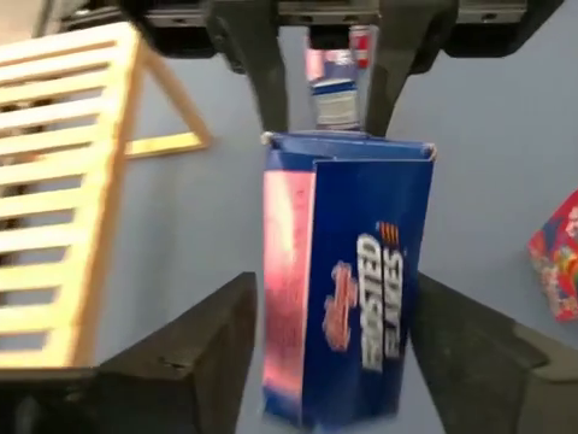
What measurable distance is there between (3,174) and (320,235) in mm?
302

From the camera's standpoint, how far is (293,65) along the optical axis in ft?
1.648

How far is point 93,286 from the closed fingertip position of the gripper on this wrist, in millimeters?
195

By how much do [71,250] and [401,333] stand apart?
9.02 inches

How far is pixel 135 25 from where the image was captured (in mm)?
178

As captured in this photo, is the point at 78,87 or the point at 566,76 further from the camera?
the point at 566,76

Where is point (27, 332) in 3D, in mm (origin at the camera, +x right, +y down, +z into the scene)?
(-157, 69, 234)

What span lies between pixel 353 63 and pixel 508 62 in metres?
0.232

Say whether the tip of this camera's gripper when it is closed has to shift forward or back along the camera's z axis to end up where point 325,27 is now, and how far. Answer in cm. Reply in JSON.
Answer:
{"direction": "forward", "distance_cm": 6.8}

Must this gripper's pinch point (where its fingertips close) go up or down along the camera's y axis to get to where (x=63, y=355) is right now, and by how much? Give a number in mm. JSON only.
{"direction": "down", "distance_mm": 59}

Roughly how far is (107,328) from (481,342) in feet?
1.367

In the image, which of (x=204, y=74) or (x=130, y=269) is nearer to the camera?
(x=130, y=269)

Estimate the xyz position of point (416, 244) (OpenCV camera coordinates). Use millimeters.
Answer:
(30, 6, 91)

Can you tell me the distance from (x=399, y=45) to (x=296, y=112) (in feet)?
1.068

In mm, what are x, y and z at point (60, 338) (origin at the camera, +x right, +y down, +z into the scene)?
(-132, 70, 227)

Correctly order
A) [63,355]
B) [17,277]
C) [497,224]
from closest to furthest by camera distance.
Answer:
[63,355]
[17,277]
[497,224]

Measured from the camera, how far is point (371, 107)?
0.530 ft

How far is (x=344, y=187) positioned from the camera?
85 mm

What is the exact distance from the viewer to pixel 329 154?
0.085m

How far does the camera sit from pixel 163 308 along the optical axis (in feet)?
1.325

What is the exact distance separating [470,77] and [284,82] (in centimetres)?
36.7

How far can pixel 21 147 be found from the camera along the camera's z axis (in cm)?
29.8

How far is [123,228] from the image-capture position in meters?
0.454

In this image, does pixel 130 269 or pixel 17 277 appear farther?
pixel 130 269

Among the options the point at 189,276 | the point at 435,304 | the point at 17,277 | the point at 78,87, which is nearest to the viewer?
the point at 435,304

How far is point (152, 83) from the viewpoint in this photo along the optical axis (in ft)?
1.775

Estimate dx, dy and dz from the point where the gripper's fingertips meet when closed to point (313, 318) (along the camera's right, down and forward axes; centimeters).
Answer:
(-0.6, 0.3, -2.0)
